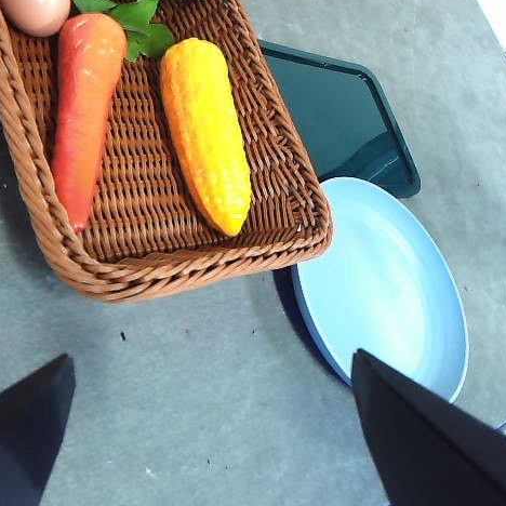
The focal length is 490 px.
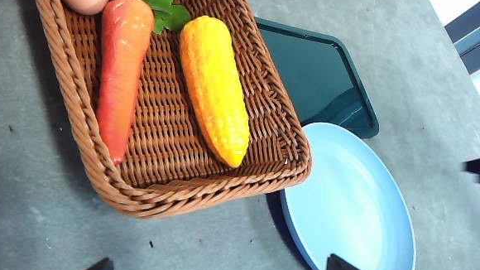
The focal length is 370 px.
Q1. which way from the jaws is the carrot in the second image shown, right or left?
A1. Left

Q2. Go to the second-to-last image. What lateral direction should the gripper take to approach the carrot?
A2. Left

